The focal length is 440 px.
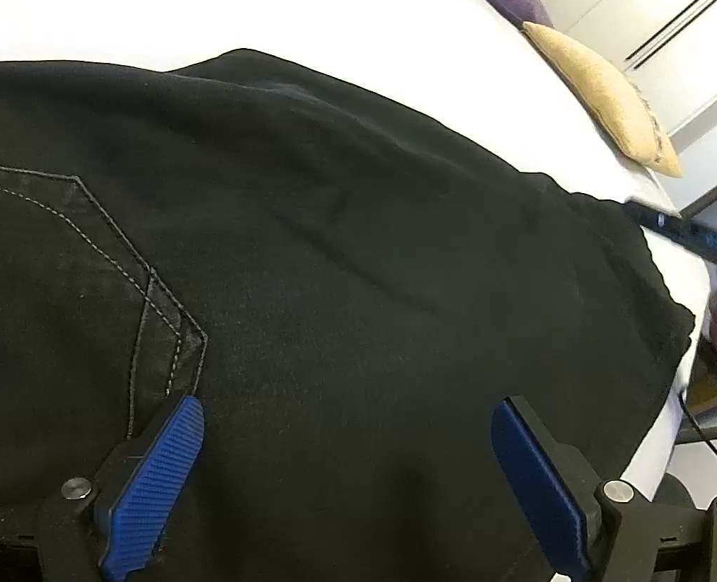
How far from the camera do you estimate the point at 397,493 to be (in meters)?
0.139

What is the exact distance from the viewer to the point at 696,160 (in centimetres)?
232.3

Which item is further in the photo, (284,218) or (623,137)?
(623,137)

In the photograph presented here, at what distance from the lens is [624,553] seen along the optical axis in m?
0.051

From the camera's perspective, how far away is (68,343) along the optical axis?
4.09 inches

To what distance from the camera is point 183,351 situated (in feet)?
0.408

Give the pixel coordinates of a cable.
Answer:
[714,450]

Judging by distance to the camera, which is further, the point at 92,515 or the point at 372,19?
the point at 372,19

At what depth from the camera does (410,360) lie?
0.170 metres

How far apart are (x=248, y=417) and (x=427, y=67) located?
0.377 m

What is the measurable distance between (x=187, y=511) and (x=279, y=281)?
0.085m

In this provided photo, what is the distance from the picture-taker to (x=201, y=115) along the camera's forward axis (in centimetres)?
15.9

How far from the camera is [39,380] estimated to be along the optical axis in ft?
0.310

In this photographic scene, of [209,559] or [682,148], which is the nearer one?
[209,559]

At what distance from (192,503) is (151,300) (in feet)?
0.204

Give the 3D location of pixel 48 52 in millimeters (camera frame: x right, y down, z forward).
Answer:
(-152, -118, 151)

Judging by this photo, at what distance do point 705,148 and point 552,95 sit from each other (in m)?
2.694

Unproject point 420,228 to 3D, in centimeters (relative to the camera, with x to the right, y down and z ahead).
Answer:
(3.0, -3.0, 21.0)
